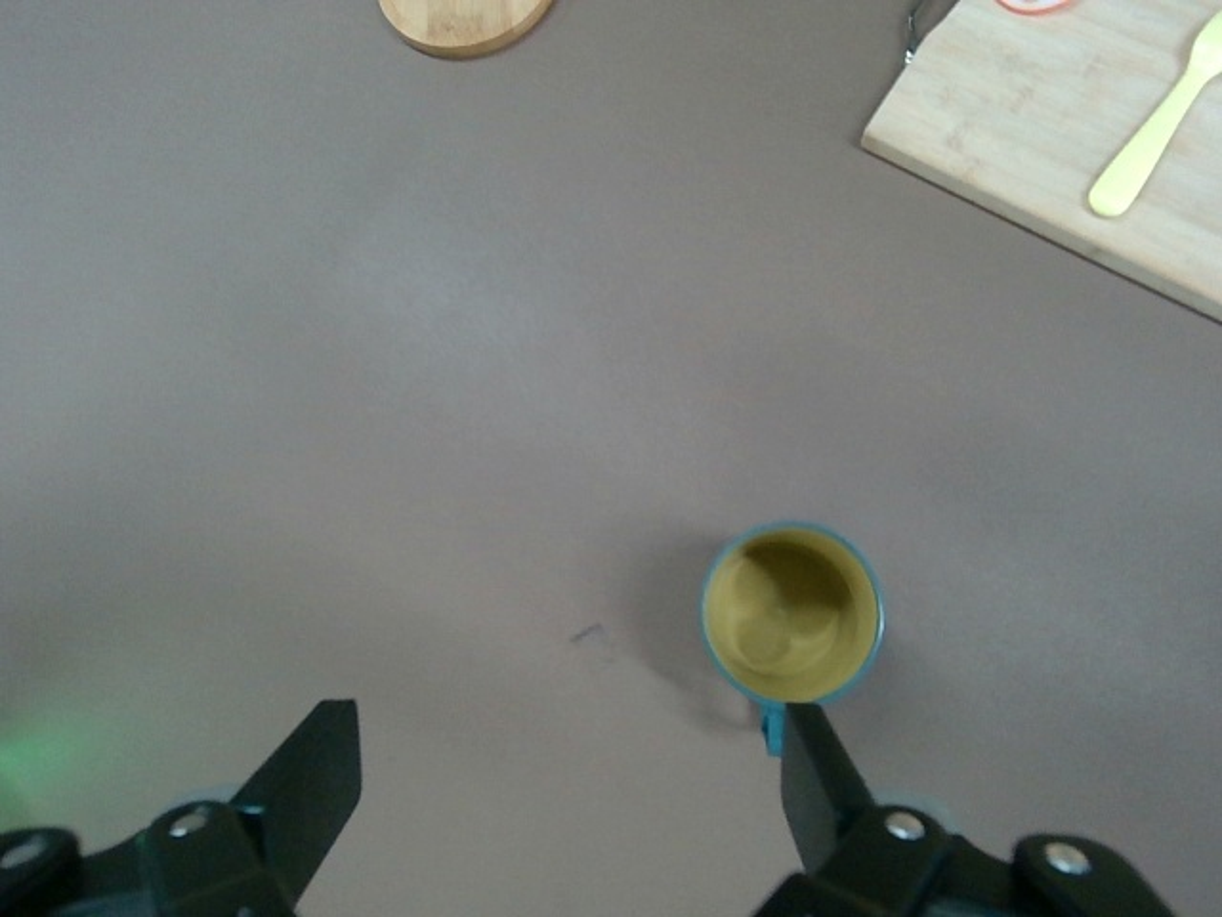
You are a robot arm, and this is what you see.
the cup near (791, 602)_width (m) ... 0.08
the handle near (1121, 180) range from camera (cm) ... 42
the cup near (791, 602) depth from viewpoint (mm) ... 364
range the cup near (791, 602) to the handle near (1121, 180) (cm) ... 32
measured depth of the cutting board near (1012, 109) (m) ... 0.45
